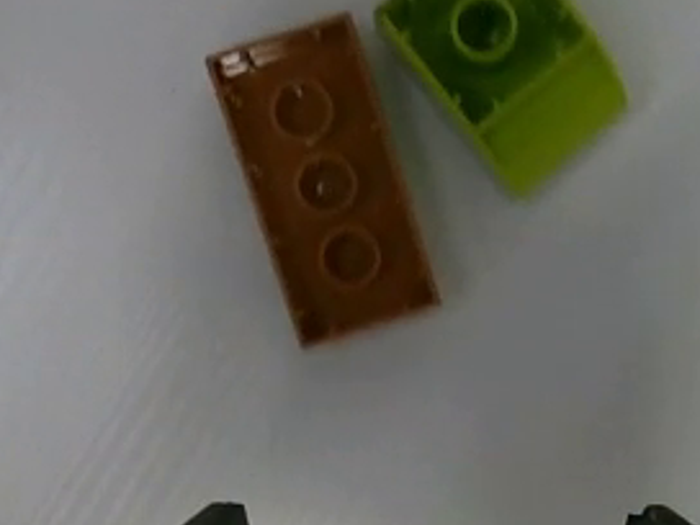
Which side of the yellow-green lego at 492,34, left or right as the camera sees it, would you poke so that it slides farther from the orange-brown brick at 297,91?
left
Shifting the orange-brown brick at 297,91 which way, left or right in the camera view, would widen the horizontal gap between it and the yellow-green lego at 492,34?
left
